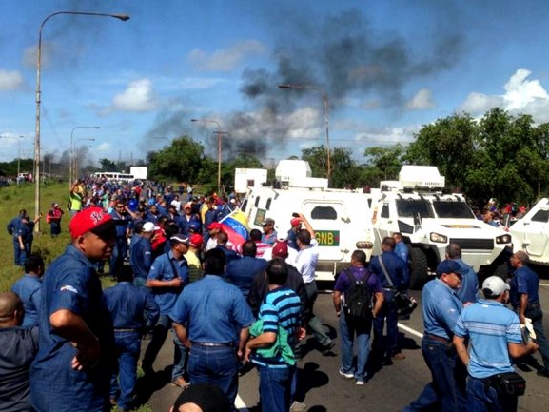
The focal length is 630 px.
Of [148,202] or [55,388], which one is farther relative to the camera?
[148,202]

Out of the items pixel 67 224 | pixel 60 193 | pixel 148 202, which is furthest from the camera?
pixel 60 193

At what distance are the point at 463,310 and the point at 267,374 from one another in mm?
1650

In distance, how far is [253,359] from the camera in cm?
493

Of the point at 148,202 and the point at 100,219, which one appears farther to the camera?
the point at 148,202

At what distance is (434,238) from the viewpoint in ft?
44.6

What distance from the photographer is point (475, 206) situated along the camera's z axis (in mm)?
27682

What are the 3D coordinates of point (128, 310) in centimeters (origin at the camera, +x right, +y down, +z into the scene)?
(-139, 100, 599)

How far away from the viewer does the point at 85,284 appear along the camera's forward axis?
3051 mm

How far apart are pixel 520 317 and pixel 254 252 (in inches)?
133

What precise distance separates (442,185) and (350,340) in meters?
9.62

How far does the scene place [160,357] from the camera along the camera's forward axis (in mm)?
8616

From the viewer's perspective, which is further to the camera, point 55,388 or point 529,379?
point 529,379

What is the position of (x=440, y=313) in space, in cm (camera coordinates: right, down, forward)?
(144, 94, 555)

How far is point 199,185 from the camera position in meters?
75.0

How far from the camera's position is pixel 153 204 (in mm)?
20404

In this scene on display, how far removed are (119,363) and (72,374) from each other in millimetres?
3288

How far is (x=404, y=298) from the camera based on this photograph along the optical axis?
26.2 feet

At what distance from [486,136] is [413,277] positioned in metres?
14.2

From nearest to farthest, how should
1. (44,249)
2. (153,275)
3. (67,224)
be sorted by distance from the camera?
(153,275), (44,249), (67,224)

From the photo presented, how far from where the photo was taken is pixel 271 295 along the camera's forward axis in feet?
16.3

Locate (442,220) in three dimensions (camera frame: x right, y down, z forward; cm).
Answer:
(386, 33, 1457)

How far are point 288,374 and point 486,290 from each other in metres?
1.69
